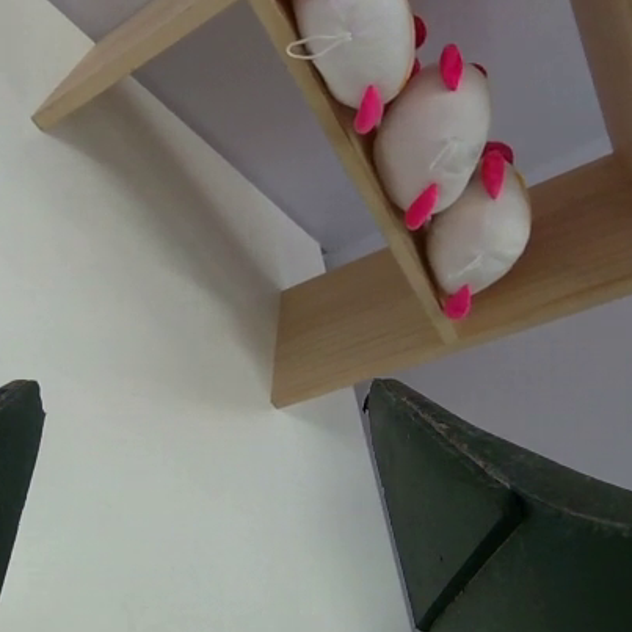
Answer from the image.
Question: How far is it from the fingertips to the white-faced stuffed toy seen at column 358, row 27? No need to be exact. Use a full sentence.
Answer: The gap between the jaw tips and the white-faced stuffed toy seen at column 358, row 27 is about 35cm.

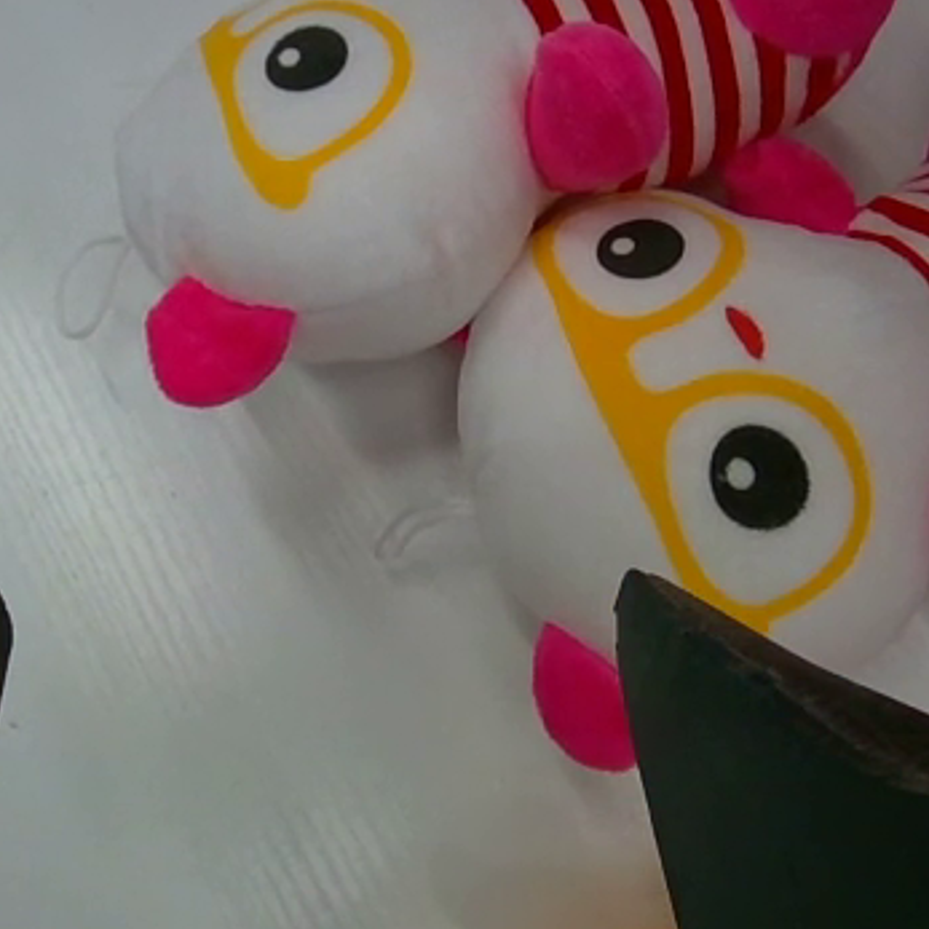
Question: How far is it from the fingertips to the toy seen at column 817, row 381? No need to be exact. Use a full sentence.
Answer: The gap between the jaw tips and the toy seen at column 817, row 381 is about 13cm.

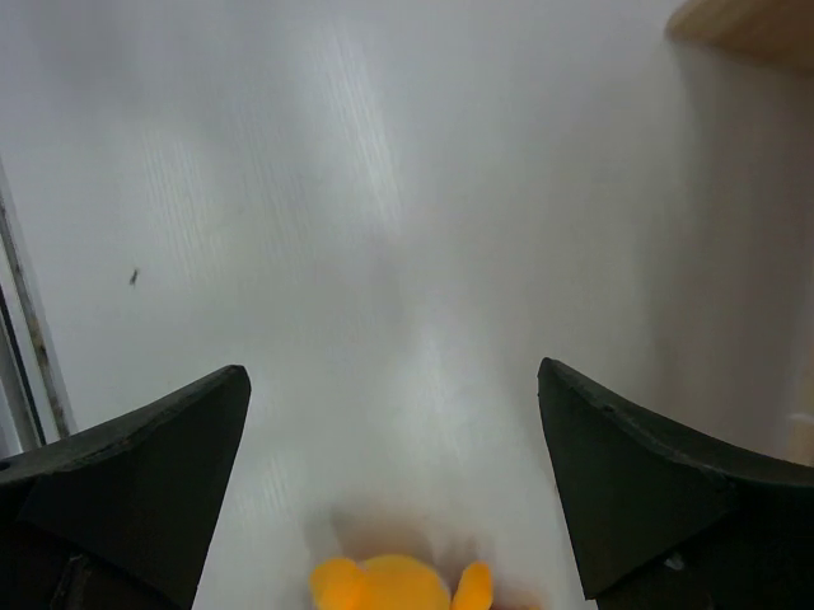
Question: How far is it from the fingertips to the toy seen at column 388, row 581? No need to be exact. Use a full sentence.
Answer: The gap between the jaw tips and the toy seen at column 388, row 581 is about 25cm.

